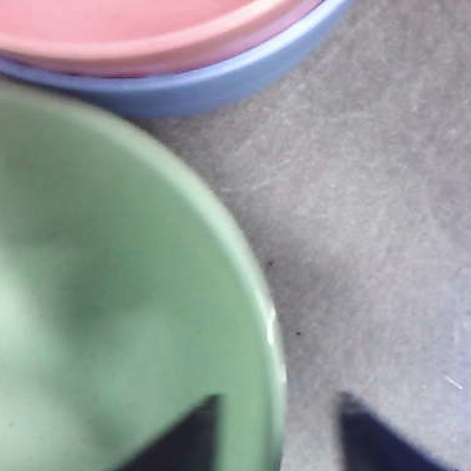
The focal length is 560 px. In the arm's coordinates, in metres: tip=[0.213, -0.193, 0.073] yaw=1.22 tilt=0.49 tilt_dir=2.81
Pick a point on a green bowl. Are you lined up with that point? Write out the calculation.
Green bowl: pixel (60, 311)
Spot straight below the gripper: (281, 398)
Offset right in the image ≈ -0.077 m
Offset up in the image ≈ 0.030 m
Image right, in the arm's axes = (cos(yaw), sin(yaw)) = (cos(1.22), sin(1.22)) = (0.344, 0.939)
Image up, in the arm's axes = (-sin(yaw), cos(yaw)) = (-0.939, 0.344)
Move = offset right × image right + offset up × image up = -0.077 × (0.344, 0.939) + 0.030 × (-0.939, 0.344) = (-0.055, -0.062) m
New position = tip + move = (0.213, -0.193) + (-0.055, -0.062) = (0.158, -0.255) m
Length of the move = √((-0.055)² + (-0.062)²) = 0.083 m
Lined up (within 0.02 m)? 0.083 ≥ 0.02, so no
